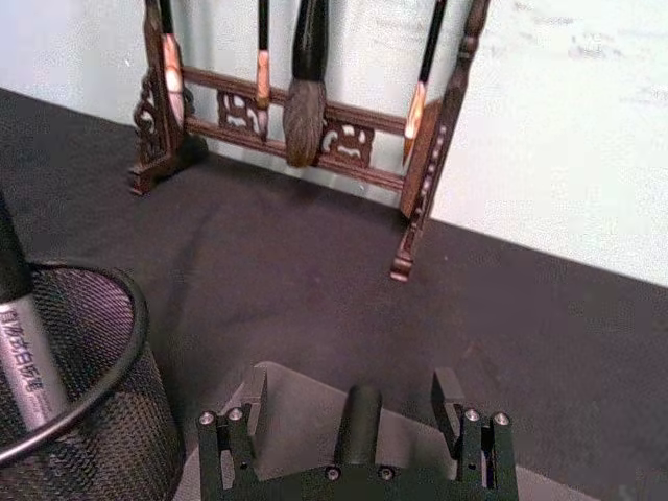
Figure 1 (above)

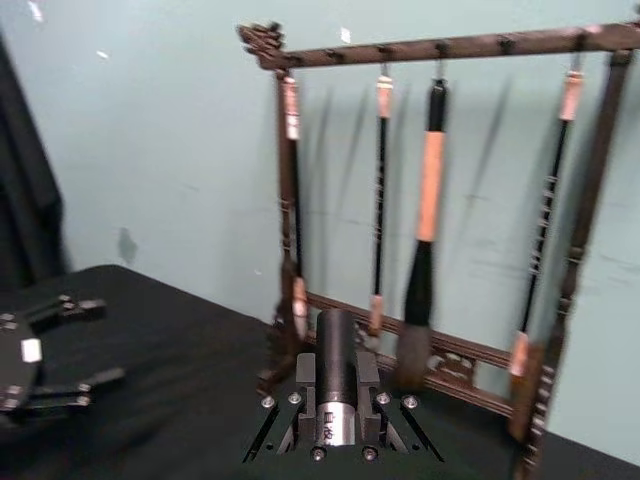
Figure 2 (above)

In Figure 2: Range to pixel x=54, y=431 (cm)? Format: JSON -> {"estimate_cm": 38.6}
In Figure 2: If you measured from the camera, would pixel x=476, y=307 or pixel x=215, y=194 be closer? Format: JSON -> {"estimate": "pixel x=476, y=307"}
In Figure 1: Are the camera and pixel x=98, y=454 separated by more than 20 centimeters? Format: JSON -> {"estimate": false}
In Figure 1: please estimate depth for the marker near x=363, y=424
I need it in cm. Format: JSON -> {"estimate_cm": 20.5}
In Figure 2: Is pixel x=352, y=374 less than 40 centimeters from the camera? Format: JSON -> {"estimate": true}
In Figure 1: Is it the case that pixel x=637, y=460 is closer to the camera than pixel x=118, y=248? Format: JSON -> {"estimate": true}
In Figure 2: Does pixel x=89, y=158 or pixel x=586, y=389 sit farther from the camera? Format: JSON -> {"estimate": "pixel x=89, y=158"}
